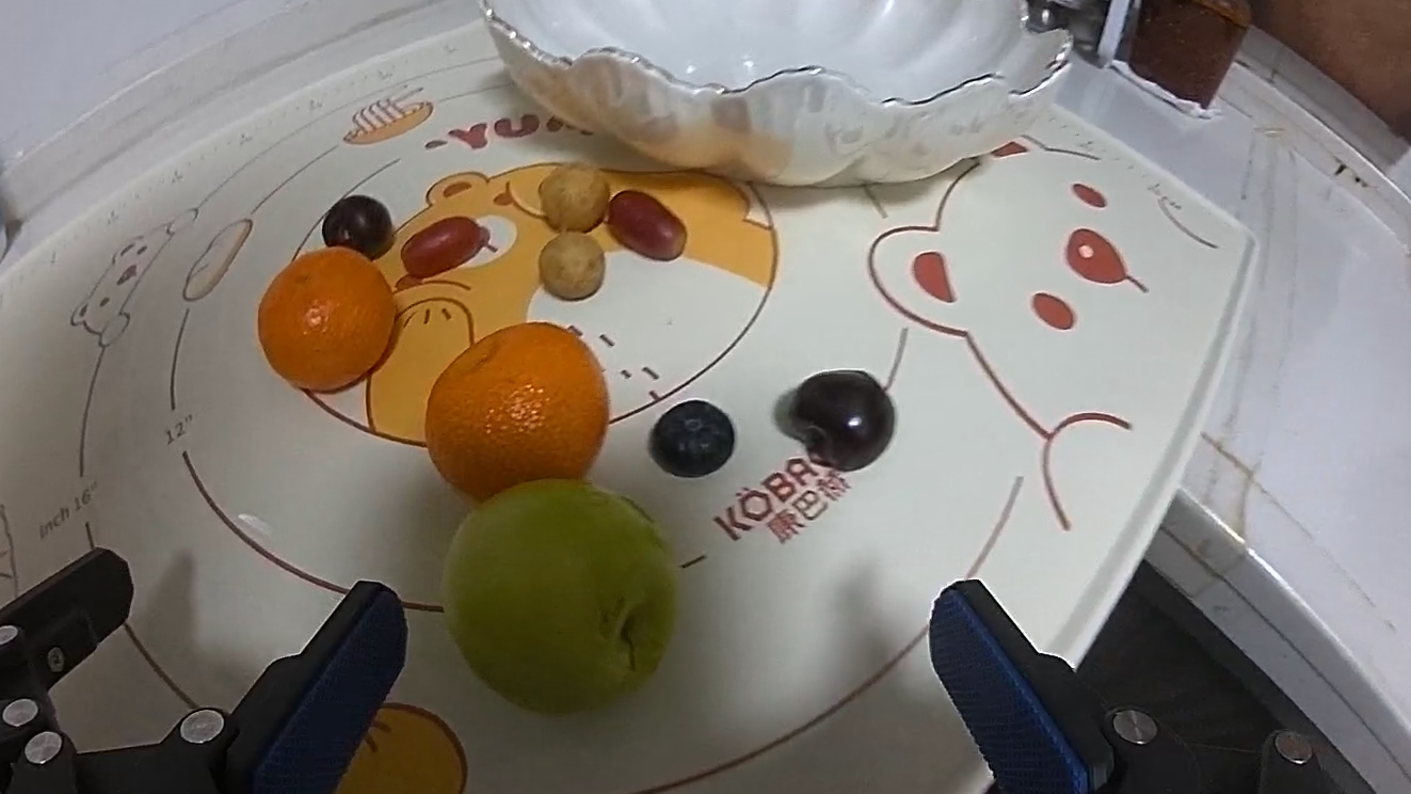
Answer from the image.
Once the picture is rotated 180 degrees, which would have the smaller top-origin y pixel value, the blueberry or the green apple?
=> the green apple
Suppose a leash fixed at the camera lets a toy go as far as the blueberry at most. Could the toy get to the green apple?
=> yes
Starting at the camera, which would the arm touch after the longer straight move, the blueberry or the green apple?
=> the blueberry
